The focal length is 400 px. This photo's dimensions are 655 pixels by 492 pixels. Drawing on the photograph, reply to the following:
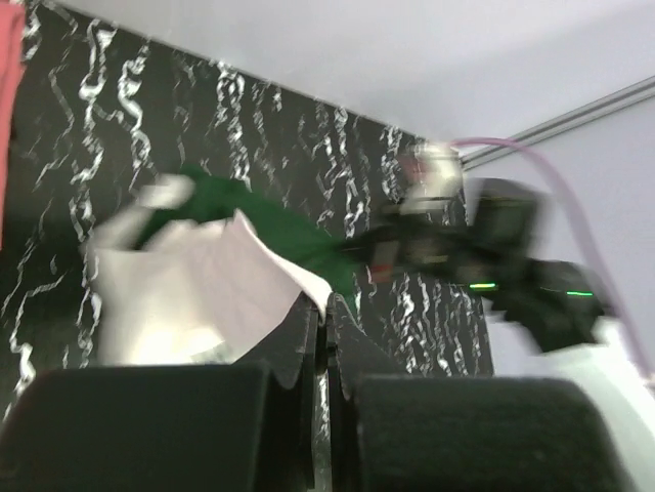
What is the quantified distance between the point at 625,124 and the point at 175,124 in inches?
31.61

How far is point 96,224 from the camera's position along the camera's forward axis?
1.382 feet

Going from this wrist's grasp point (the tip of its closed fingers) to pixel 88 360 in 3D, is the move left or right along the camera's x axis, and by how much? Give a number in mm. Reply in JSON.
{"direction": "left", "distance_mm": 237}

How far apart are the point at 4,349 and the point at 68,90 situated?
273mm

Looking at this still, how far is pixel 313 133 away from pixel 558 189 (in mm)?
546

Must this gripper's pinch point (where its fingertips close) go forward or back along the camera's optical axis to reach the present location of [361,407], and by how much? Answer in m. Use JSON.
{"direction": "back", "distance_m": 0.116}

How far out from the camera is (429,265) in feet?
1.477

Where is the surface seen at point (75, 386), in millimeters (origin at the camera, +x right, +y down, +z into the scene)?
(-21, 11, 33)

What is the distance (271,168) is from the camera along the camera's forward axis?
23.08 inches

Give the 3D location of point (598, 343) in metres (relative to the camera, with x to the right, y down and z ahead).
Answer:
(0.237, 0.083, 0.347)

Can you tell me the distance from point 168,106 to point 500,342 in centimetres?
79.1

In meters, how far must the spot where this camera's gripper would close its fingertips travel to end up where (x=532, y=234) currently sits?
0.302

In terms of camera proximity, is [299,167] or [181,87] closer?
[181,87]

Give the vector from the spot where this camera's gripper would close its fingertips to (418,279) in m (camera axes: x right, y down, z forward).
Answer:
(0.169, 0.036, 0.602)

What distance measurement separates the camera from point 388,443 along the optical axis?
0.030 metres

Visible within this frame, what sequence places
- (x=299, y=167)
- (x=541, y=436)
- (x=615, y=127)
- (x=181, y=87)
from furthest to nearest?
(x=615, y=127) > (x=299, y=167) > (x=181, y=87) > (x=541, y=436)

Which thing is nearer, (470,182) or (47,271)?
(47,271)

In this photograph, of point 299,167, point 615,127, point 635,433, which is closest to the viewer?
point 635,433

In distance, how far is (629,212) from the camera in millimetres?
742

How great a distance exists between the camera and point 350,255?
0.521m

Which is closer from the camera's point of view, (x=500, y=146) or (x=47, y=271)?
(x=47, y=271)

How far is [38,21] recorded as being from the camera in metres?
0.426

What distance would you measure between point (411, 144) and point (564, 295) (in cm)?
55.0

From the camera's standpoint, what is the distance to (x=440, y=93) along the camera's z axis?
70.1 centimetres

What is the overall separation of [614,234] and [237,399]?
91.5 centimetres

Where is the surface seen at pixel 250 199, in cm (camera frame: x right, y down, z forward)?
(-10.7, -6.8, 54.1)

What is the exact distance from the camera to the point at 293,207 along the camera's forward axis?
0.596 metres
